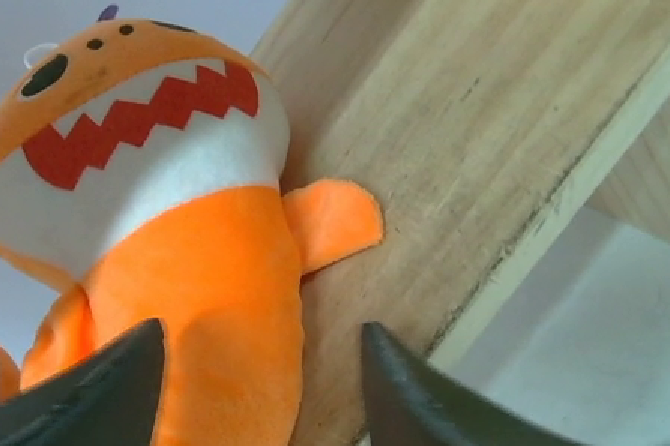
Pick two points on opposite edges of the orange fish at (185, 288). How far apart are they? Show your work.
True size ≈ 12.1 cm
Opposite edges: (29, 353), (377, 209)
Size in pixels = √((377 - 29)² + (353 - 209)²) = 377 px
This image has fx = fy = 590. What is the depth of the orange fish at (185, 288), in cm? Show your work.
Depth = focal length · true size / size in pixels = 590 · 12.1 / 377 = 18.9 cm
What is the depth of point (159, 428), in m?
0.155
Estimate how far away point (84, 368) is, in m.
0.108
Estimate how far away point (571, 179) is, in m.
0.160
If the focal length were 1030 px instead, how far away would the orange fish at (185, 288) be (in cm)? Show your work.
Depth = focal length · true size / size in pixels = 1030 · 12.1 / 377 = 33.1 cm
